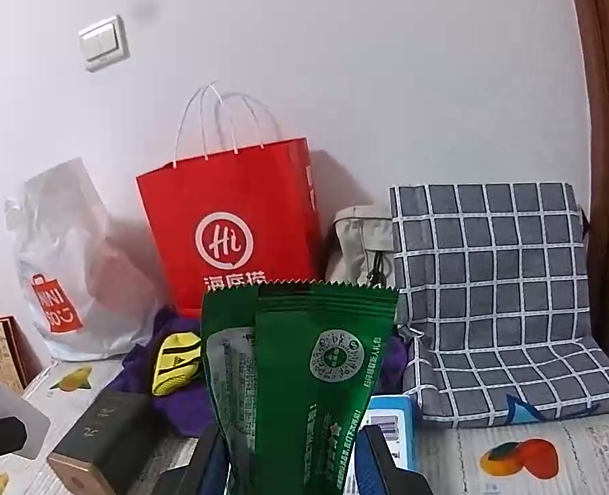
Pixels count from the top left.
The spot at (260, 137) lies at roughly 26 in from the camera.
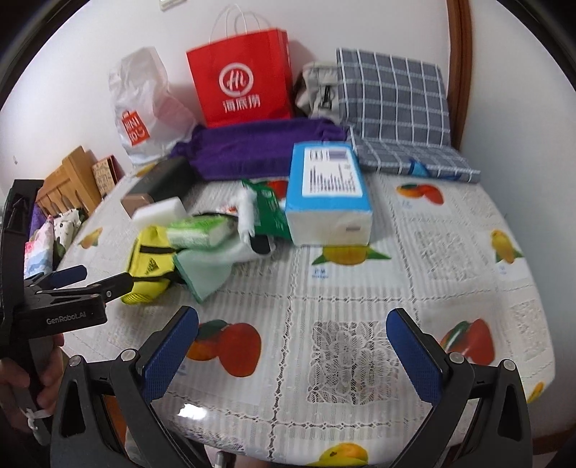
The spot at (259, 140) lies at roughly 18 in from the camera.
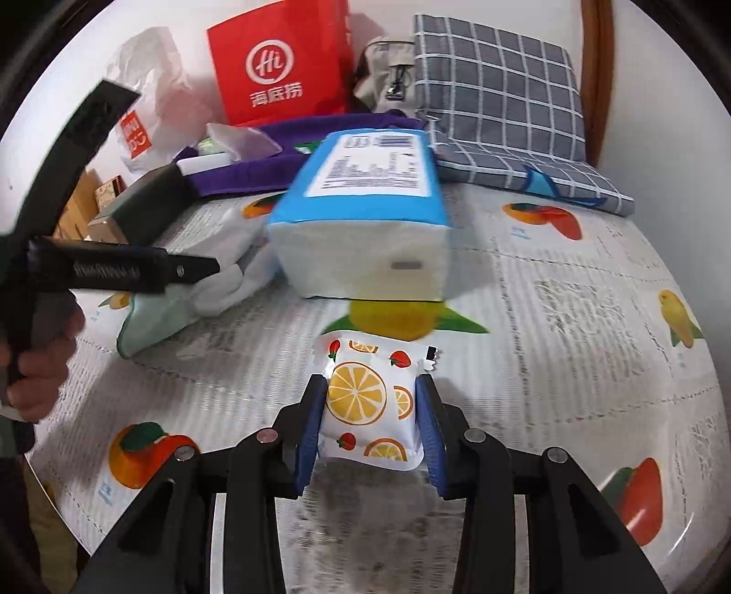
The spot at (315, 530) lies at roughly 3 in from the camera.
